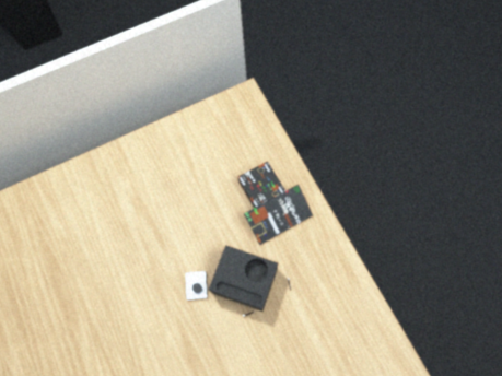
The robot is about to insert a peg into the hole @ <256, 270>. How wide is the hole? 5.1 centimeters
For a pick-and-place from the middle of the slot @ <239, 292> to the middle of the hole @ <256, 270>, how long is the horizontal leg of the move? 6.0 centimeters
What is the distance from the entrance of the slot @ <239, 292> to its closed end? 1.1 centimeters
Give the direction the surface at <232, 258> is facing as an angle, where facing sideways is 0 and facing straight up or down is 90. 90 degrees
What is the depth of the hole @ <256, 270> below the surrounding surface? 2.6 centimeters
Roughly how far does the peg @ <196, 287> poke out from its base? 1.0 centimeters
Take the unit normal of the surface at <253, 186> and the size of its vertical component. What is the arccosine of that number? 1 degree
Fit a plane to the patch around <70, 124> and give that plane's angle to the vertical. 0 degrees
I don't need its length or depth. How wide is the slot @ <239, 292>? 2.0 centimeters
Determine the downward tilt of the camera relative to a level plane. 70 degrees
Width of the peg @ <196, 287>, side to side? 2.3 centimeters
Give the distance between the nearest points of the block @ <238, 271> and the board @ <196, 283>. 1.2 centimeters
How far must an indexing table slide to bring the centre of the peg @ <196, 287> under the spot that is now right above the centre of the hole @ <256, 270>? 14.0 centimeters
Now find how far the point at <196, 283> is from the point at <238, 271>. 11.6 centimeters
